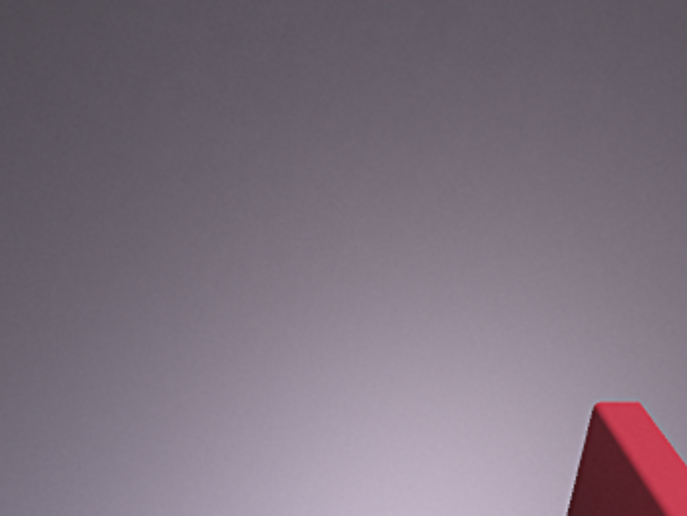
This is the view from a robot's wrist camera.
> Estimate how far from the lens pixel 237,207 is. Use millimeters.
About 512 millimeters.
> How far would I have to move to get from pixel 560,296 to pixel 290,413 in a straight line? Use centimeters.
Roughly 16 centimeters in a straight line.
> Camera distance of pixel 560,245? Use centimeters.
Pixel 560,245 sits about 51 centimeters away.
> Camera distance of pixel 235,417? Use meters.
Approximately 0.43 meters.
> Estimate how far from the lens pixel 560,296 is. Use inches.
The depth is 19 inches.
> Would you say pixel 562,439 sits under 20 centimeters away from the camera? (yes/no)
No.
